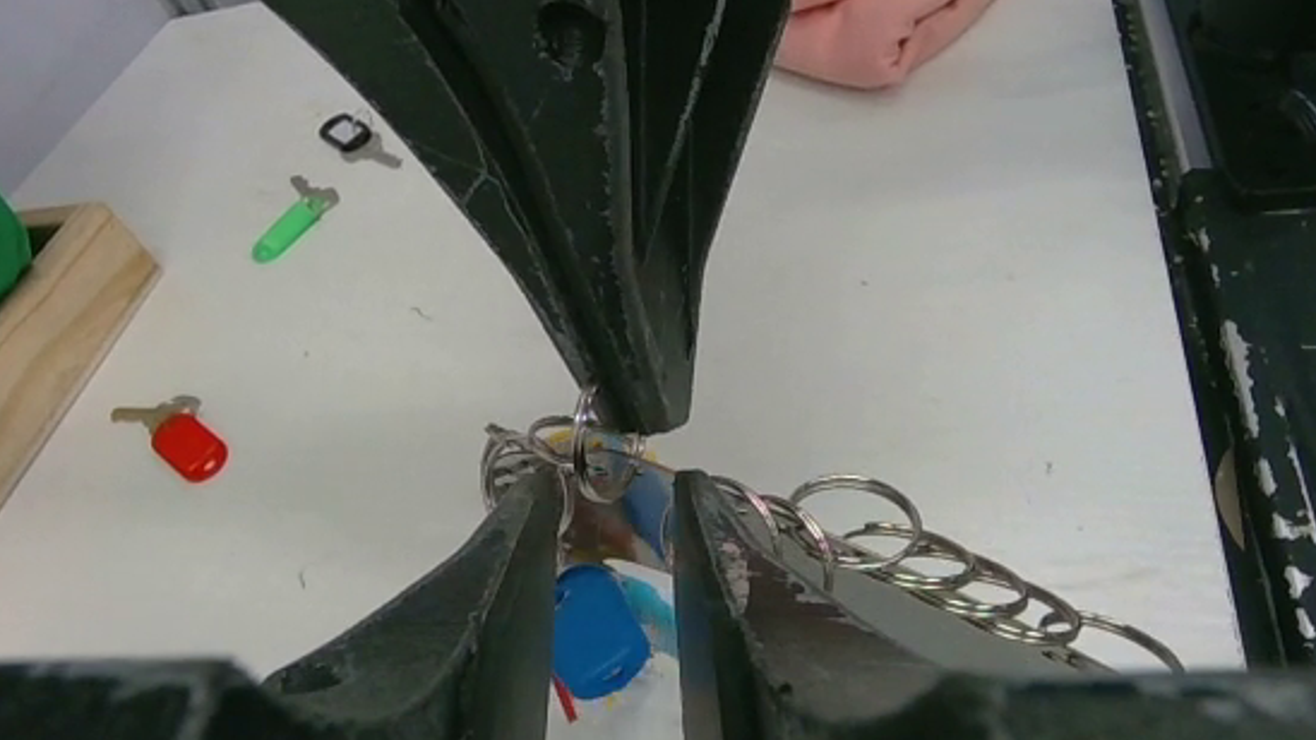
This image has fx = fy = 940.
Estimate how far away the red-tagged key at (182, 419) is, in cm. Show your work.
Real size ~ 3.1 cm
Opposite edges: (156, 453), (199, 400)
Size in the image = sqrt((199 - 156)**2 + (453 - 400)**2) = 68 px
Distance from the camera = focal length * real size / size in the image = 940 * 3.1 / 68 = 42.9 cm
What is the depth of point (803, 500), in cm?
31.0
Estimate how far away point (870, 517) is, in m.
0.30
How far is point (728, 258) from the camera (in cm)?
39.8
